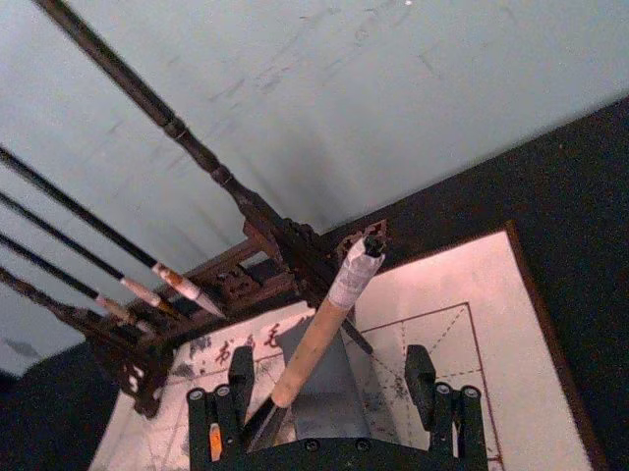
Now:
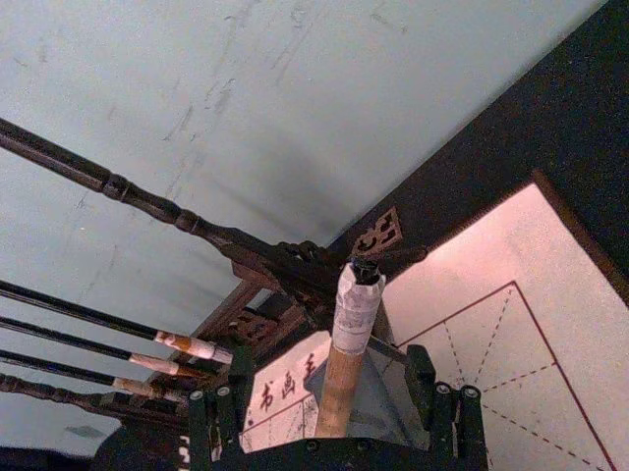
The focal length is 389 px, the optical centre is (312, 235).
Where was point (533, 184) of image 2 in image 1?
[504, 232]
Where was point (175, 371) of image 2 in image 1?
[156, 303]
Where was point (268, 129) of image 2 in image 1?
[302, 119]
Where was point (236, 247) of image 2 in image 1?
[253, 209]
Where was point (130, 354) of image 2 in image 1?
[122, 276]
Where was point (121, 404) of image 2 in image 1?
[91, 321]
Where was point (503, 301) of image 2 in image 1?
[454, 316]
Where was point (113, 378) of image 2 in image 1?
[97, 294]
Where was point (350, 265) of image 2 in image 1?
[363, 240]
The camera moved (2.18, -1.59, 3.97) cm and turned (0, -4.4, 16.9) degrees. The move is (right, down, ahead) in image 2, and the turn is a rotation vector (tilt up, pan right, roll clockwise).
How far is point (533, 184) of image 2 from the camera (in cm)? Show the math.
Same point in image 1: (504, 232)
Lens distortion: small
Without the rotation = (504, 232) rotated by (0, 4.4, -16.9) degrees = (533, 169)
Disparity in y = 169 - 184 = -15 px
Pixels from centre = 169 - 235 = -66 px
Depth = (focal length · move down - pixels from centre · move ahead) / disparity = (389 · (-1.59) - (-66) · 3.97) / (-15) = (-618.51 - (-262.02)) / (-15) = -356.49 / (-15) = 23.8 cm
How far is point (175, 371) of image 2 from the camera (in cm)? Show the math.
Same point in image 1: (156, 303)
Lens distortion: small
Without the rotation = (156, 303) rotated by (0, 4.4, -16.9) degrees = (215, 338)
Disparity in x = 215 - 175 = 40 px
Pixels from centre = 215 - 312 = -97 px
Depth = (focal length · move right - pixels from centre · move ahead) / disparity = (389 · 2.18 - (-97) · 3.97) / 40 = (848.02 - (-385.09)) / 40 = 1233.11 / 40 = 30.8 cm
